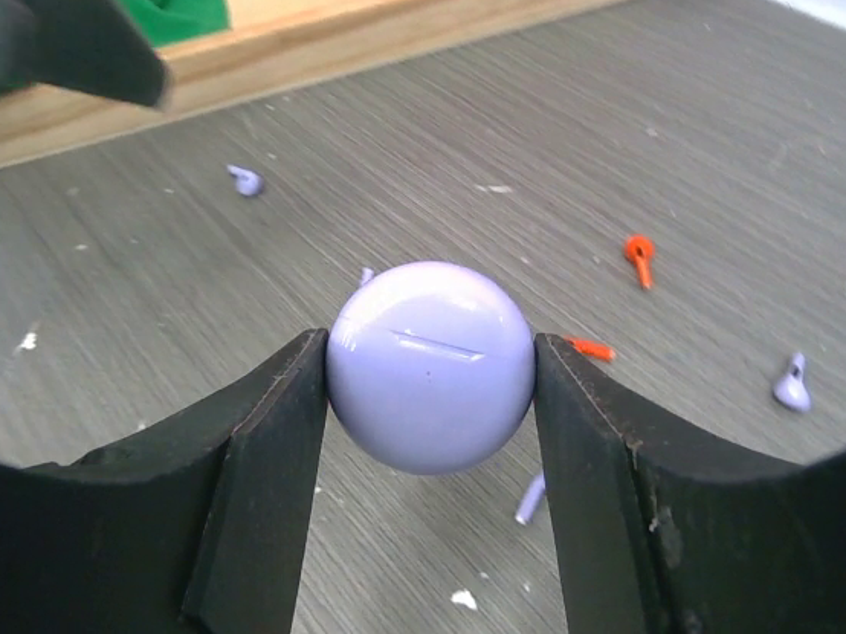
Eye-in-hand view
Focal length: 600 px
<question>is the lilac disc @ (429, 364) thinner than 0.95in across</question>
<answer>Nope.</answer>
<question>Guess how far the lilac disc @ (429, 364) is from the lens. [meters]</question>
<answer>0.130m.</answer>
